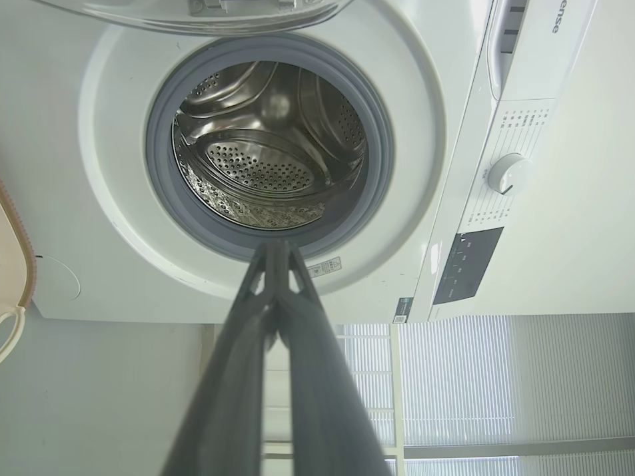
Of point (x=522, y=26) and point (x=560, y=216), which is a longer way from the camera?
That's point (x=560, y=216).
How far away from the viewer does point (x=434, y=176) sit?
458 mm, roughly.
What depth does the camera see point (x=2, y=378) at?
Somewhere near 522 mm.
